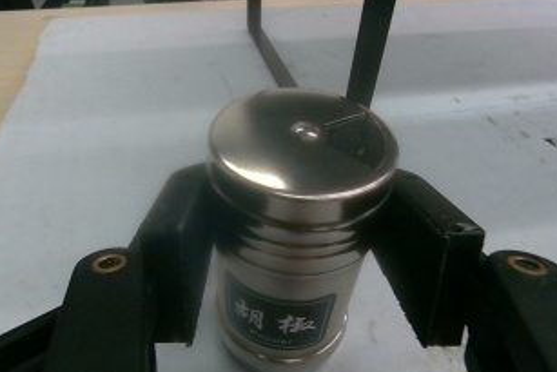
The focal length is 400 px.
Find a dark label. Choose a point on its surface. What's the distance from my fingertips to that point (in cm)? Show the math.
Where the fingertips would meet: pixel (288, 208), depth ~ 11.4 cm
Dark label: pixel (282, 323), depth ~ 8.7 cm
Forward = object depth - fingertip depth = 8.7 - 11.4 = -2.7 cm
Right of the fingertips ~ -0.4 cm
Down from the fingertips ~ 2.4 cm
Distance = sqrt(forward**2 + right**2 + down**2) = sqrt((-2.7)**2 + (-0.4)**2 + 2.4**2) = 3.6 cm
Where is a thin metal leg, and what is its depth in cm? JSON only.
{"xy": [365, 86], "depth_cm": 15.8}
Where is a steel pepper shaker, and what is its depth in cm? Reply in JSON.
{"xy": [303, 158], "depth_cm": 7.2}
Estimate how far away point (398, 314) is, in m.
0.141
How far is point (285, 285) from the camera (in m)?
0.079
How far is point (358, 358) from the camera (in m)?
0.129
